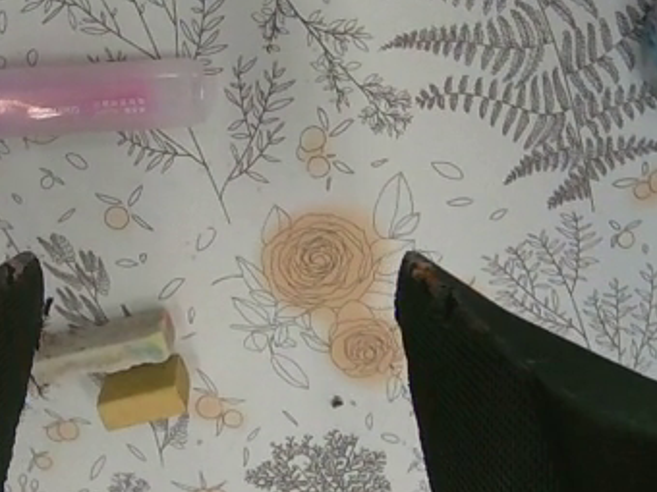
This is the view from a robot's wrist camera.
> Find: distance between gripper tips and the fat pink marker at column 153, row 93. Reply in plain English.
0.113 m from the fingertips.
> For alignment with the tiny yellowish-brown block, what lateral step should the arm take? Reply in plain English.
Around 0.027 m left.
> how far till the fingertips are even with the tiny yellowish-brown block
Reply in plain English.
I'd say 0.037 m.
